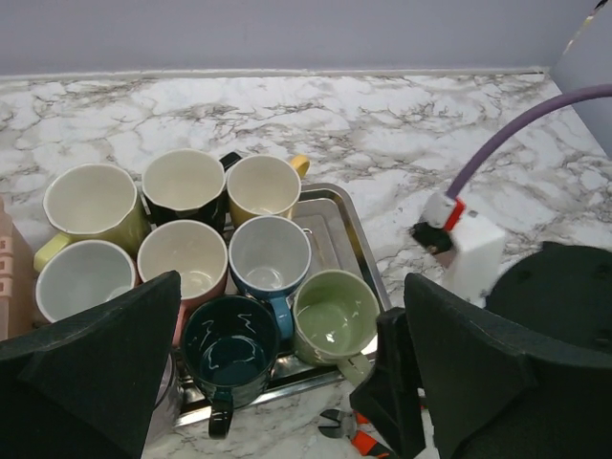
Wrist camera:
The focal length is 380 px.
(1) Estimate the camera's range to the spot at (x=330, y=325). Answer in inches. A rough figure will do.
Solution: Roughly 18 in from the viewpoint.
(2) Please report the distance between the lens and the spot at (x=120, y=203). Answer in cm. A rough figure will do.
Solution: I'd estimate 37 cm.
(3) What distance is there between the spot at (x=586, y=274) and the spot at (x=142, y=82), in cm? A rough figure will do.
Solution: About 63 cm apart.
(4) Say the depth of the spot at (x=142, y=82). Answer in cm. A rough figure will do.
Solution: It's about 59 cm away.
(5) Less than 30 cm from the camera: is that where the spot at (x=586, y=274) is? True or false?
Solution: True.
